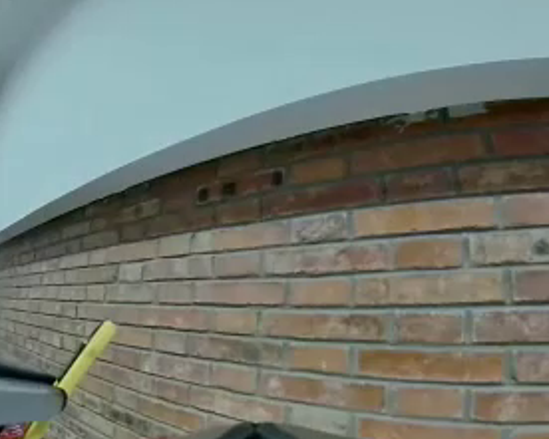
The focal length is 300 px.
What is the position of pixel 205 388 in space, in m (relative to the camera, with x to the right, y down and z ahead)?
(-0.144, 0.351, 0.554)

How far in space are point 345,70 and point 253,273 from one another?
1.263 feet

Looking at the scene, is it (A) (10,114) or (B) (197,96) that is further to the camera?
(A) (10,114)

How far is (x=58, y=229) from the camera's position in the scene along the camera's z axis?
1035 millimetres

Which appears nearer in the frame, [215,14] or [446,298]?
[446,298]

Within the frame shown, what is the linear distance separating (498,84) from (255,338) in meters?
0.580

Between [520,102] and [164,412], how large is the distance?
0.952 meters

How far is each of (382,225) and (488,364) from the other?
27.0 centimetres

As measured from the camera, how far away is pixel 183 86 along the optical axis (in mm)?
596

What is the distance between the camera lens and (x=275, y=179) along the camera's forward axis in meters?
0.607

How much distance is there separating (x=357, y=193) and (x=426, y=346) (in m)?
0.277

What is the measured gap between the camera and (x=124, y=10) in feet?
2.960

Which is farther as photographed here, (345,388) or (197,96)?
(197,96)

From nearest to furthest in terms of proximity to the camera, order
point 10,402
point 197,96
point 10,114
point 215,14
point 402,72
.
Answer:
point 10,402
point 402,72
point 197,96
point 215,14
point 10,114

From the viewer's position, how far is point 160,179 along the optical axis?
78.1 cm

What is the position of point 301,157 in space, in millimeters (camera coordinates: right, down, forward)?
(53, -121, 593)

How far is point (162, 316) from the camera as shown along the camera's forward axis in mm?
659

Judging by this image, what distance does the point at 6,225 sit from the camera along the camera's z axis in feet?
3.415

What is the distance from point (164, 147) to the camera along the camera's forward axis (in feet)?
1.900

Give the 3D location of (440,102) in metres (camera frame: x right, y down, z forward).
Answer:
(0.257, -0.189, 0.434)

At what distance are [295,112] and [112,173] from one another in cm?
46.4

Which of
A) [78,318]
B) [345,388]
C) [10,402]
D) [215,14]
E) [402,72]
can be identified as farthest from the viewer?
[78,318]

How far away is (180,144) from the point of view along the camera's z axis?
56.9cm
